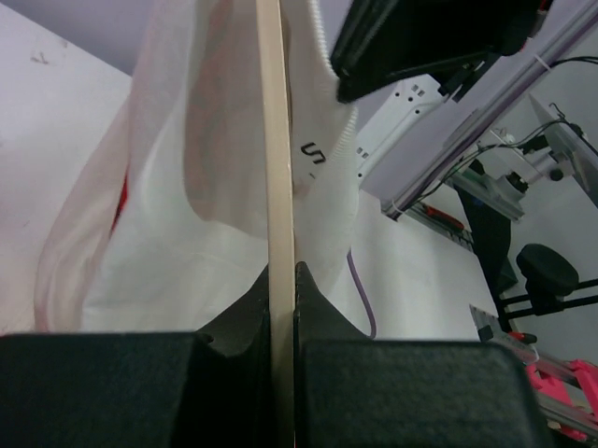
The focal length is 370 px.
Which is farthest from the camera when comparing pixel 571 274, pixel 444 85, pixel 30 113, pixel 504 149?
pixel 571 274

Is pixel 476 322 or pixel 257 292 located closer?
pixel 257 292

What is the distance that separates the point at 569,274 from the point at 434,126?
1.12 meters

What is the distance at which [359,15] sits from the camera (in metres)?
0.11

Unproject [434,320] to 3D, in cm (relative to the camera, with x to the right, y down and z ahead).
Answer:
(25.5, 18.4, 71.0)

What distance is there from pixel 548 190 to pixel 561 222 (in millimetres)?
268

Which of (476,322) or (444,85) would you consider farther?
(476,322)

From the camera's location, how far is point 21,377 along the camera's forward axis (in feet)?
0.11

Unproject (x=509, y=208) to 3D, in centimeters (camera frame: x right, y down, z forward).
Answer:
(76.0, -6.8, 134.2)

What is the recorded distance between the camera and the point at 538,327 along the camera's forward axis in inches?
83.64

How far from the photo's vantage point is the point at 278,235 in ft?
0.32

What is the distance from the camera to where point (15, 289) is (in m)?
0.37

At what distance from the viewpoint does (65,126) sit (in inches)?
21.21

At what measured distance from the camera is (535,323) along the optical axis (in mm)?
2143

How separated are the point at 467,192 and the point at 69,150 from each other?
1245mm

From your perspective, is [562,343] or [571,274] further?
[562,343]

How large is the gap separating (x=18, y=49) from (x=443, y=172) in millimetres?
818

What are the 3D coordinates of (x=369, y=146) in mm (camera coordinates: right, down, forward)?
(86, -107, 484)

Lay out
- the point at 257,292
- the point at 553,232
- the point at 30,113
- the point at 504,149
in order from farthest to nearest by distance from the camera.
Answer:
the point at 553,232 > the point at 504,149 > the point at 30,113 > the point at 257,292

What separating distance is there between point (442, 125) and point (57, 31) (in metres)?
0.79

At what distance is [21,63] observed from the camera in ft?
1.87

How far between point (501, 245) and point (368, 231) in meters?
1.14

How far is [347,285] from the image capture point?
0.64 meters
